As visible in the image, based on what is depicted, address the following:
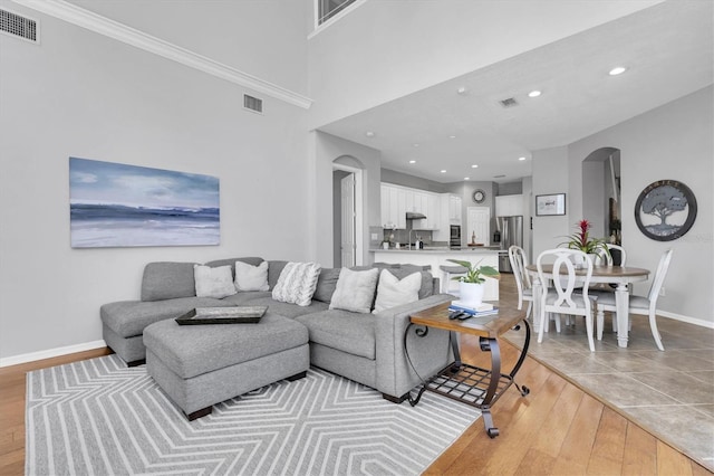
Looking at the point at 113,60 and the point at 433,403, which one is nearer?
the point at 433,403

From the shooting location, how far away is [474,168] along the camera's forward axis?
843 centimetres

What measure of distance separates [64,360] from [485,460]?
12.2ft

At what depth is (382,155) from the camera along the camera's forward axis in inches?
284

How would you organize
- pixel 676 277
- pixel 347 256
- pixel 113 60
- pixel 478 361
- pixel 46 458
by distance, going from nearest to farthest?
pixel 46 458, pixel 478 361, pixel 113 60, pixel 676 277, pixel 347 256

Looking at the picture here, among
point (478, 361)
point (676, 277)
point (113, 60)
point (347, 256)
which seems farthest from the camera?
point (347, 256)

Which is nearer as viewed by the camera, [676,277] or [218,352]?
[218,352]

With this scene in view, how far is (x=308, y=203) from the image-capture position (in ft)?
18.1

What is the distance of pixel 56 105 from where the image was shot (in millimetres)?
3229

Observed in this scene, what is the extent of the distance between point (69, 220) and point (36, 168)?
54 centimetres

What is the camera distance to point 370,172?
258 inches

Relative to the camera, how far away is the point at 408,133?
5.63 meters

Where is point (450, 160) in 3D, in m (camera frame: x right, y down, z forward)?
(2.14, -1.79, 7.61)

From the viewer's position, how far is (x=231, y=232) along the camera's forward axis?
4.56m

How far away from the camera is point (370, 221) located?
6.46m

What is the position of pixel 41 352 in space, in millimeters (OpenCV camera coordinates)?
(-2983, 1082, 3127)

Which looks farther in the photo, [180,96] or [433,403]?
[180,96]

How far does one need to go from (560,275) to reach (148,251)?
4566 mm

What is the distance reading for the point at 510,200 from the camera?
9.98m

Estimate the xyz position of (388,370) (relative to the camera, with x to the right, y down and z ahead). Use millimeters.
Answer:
(217, 902, 2254)

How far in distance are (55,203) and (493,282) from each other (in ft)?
19.8

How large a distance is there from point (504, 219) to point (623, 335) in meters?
6.81

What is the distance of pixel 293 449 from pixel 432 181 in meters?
9.23
